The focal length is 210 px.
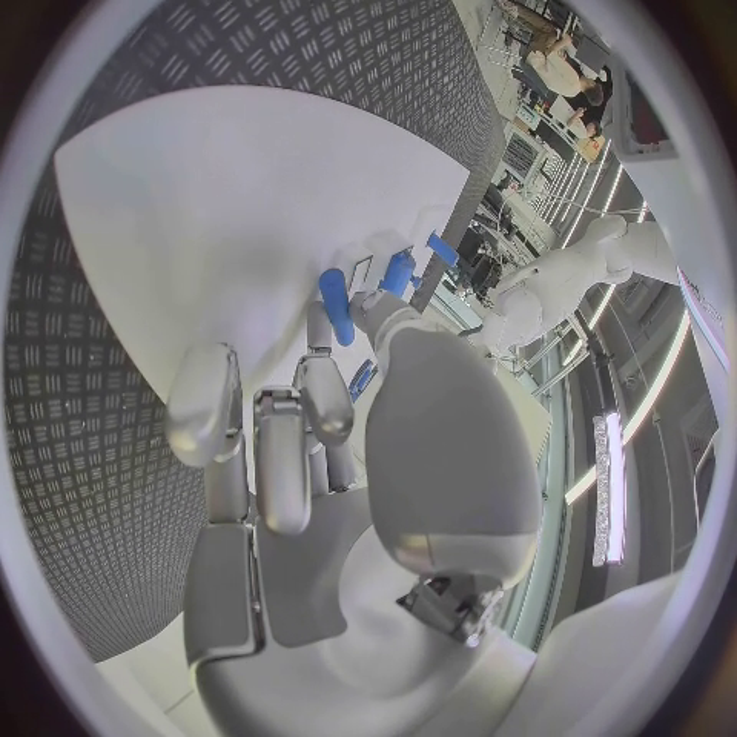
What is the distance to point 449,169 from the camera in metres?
0.169

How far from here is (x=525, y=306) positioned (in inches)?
11.45

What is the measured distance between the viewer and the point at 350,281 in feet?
0.405

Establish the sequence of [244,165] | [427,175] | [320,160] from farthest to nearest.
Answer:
[427,175], [320,160], [244,165]

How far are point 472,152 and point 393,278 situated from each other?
22.5 centimetres

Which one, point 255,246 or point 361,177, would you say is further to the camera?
point 361,177

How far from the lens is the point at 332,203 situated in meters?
0.088

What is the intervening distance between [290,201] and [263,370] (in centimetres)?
7.8

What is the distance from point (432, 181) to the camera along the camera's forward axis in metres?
0.156

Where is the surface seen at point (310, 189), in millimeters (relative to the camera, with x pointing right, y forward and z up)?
(-22, 74, 61)

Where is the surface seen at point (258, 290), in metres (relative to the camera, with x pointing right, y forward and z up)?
(-0.046, 0.083, 0.028)

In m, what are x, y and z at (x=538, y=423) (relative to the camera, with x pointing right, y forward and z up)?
(1.110, 1.004, -0.278)

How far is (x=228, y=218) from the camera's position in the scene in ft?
0.176

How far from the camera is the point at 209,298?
0.064 meters

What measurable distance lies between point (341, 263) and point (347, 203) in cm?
3.0

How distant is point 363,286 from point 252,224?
0.286 ft

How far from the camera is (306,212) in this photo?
8.0 cm

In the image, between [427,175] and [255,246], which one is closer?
[255,246]

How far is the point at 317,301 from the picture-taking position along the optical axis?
0.124 m

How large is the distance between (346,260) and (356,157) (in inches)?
1.87

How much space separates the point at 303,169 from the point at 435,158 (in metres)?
0.140

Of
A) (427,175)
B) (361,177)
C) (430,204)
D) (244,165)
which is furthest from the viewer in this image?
(430,204)

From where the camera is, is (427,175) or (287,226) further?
(427,175)
